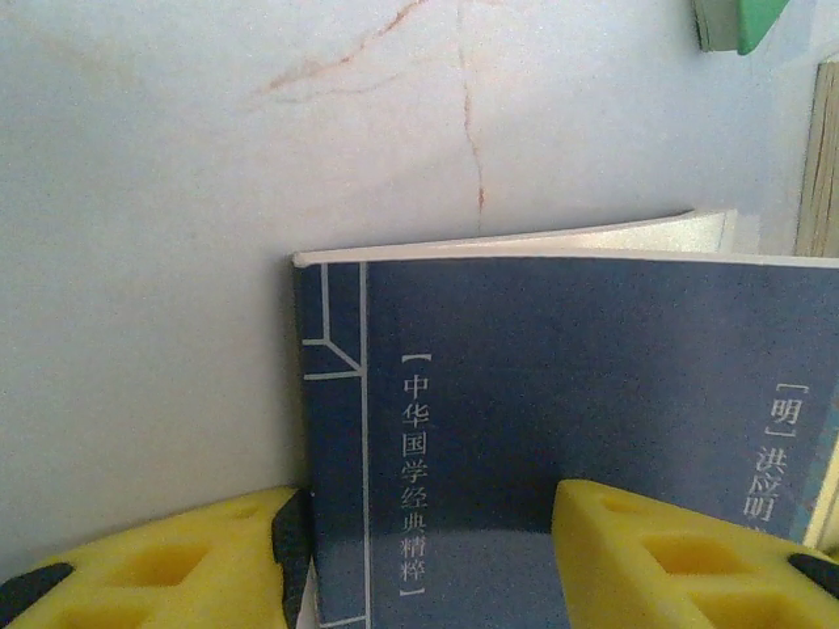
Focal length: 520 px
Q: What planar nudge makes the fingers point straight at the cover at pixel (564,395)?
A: Right: 2.2 cm and up: 2.2 cm.
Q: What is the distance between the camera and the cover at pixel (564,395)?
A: Roughly 8.7 cm.
